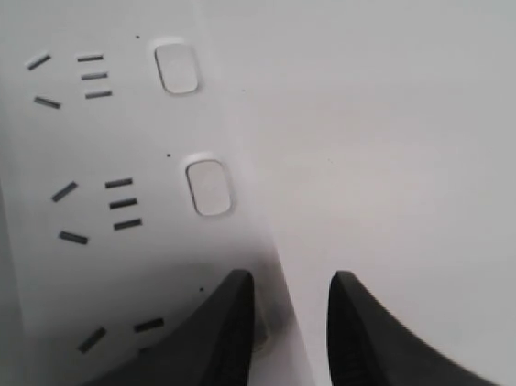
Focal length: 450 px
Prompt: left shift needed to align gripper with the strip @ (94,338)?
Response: yes

